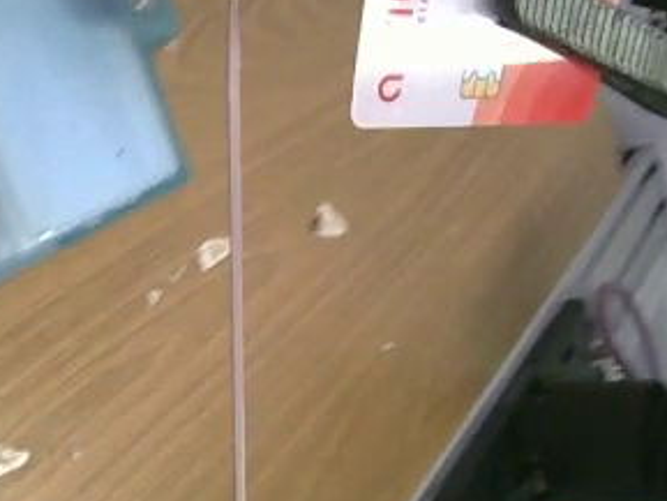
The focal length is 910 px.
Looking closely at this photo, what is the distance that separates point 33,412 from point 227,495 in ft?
0.266

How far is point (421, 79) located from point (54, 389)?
0.435 feet

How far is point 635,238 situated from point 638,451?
26.3 cm

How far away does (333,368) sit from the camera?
0.344m

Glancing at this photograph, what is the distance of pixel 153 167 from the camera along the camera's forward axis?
10.29 inches

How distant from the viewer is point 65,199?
0.766 ft

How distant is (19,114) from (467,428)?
273 millimetres

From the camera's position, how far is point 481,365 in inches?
17.49

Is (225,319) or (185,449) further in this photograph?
(225,319)

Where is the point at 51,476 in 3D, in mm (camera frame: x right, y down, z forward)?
(-75, 60, 232)

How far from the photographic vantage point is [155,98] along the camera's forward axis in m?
0.265

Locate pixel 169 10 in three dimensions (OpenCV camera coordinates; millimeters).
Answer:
(-49, -70, 271)

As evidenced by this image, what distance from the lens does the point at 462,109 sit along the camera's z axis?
175 mm

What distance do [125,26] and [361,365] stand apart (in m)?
0.165

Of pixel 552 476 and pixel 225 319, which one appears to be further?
pixel 552 476

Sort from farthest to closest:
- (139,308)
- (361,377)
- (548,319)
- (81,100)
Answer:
1. (548,319)
2. (361,377)
3. (139,308)
4. (81,100)

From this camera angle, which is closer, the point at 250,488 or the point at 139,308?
the point at 139,308

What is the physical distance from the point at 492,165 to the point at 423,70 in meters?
0.317

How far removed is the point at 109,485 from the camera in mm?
247

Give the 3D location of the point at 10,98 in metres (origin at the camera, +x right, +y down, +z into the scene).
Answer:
(-0.081, -0.038, 0.222)

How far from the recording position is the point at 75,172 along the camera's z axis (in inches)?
9.32

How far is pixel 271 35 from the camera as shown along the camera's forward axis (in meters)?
0.337

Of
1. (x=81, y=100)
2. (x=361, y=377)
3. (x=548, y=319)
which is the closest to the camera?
(x=81, y=100)
